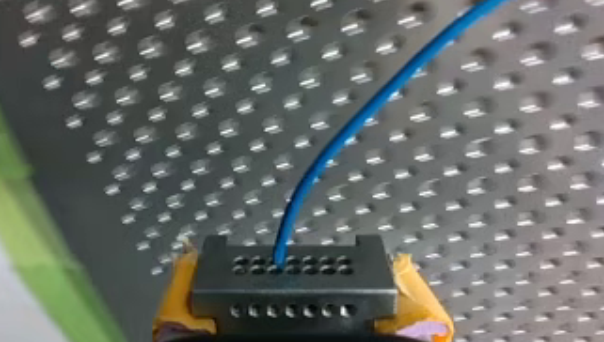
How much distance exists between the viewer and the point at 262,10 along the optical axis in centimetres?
20.7

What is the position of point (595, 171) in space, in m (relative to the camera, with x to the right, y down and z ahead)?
(0.118, 0.001, 0.233)

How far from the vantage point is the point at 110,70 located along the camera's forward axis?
23.2 cm

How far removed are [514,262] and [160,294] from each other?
19.3 centimetres

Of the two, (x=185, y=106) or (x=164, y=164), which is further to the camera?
(x=164, y=164)

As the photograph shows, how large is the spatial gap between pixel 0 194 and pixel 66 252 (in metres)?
0.047

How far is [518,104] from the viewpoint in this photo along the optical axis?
219 millimetres

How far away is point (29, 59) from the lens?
0.233m

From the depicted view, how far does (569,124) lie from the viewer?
221 mm

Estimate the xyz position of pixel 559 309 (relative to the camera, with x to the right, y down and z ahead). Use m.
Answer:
(0.129, 0.070, 0.287)

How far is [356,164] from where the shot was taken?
0.246 meters

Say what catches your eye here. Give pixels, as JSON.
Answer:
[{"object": "blue cable", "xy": [377, 98]}]

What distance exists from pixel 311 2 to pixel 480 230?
0.130 meters

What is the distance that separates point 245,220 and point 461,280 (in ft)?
0.367

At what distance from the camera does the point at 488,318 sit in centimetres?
29.9

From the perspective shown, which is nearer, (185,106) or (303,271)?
(303,271)

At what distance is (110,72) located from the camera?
23.2cm

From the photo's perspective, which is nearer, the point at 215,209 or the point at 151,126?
the point at 151,126
